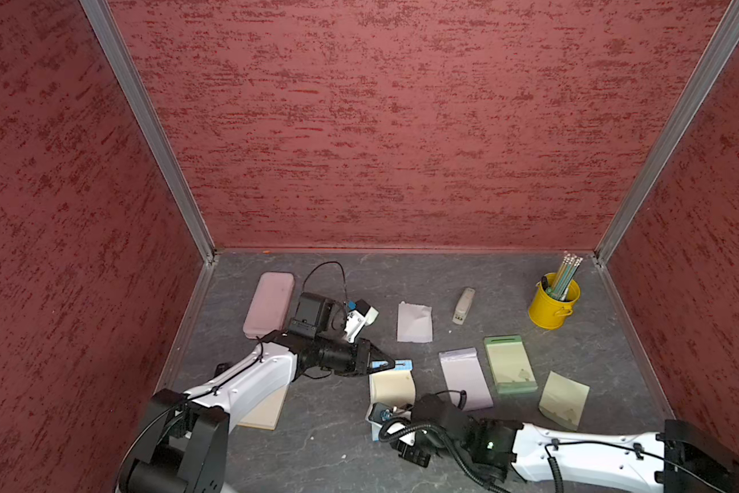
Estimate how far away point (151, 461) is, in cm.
45.0
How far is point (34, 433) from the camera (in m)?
0.658
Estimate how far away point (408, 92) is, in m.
0.889
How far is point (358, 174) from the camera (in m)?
1.055
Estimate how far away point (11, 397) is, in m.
0.616
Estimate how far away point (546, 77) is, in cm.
87.2
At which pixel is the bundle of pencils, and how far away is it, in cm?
(569, 264), 97.9 cm
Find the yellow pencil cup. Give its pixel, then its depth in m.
(546, 312), 1.018 m
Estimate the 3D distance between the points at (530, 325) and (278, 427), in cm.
66.8
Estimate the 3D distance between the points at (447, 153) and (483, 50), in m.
0.238
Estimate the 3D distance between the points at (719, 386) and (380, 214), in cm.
86.6
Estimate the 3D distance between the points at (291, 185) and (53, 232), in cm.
53.1
